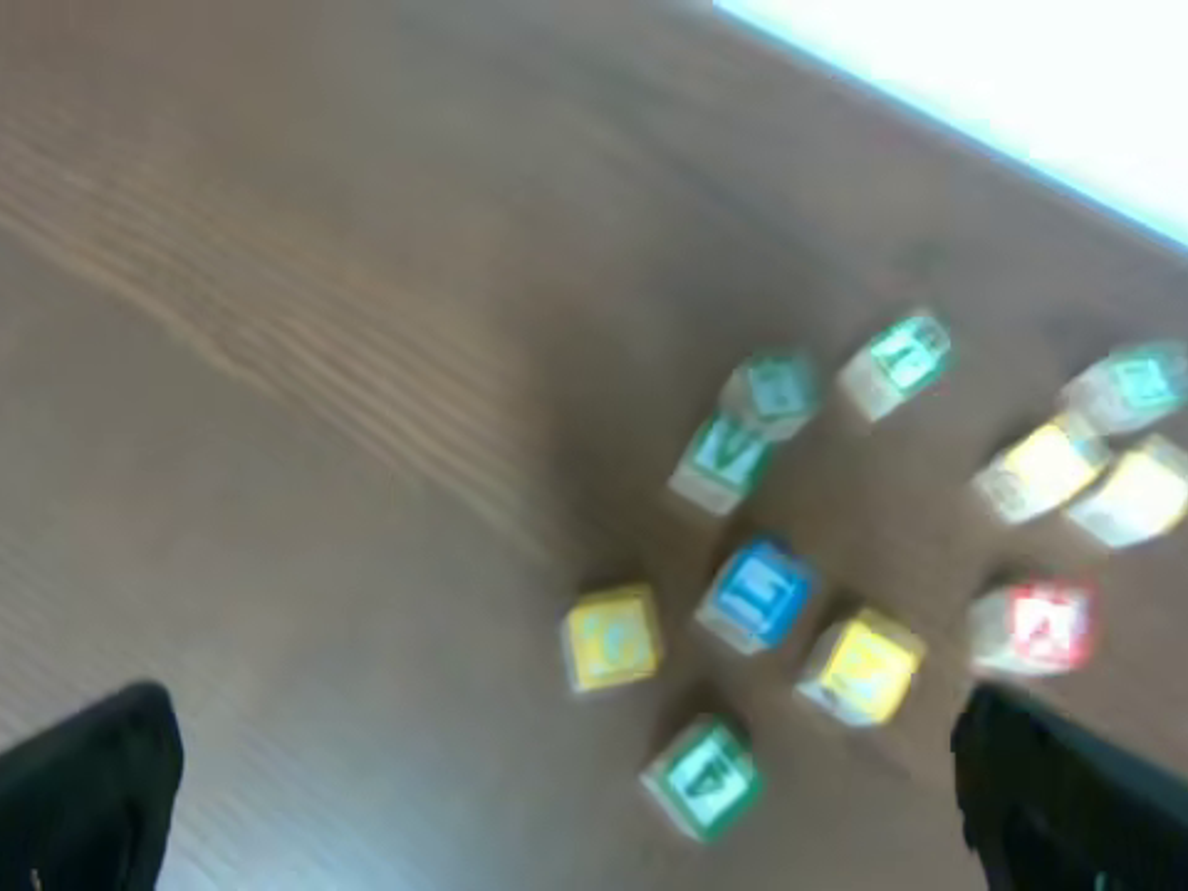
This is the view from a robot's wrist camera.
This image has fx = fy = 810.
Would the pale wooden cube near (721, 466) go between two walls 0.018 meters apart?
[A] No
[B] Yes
[A]
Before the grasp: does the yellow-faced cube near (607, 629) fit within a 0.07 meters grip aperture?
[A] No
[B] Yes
[B]
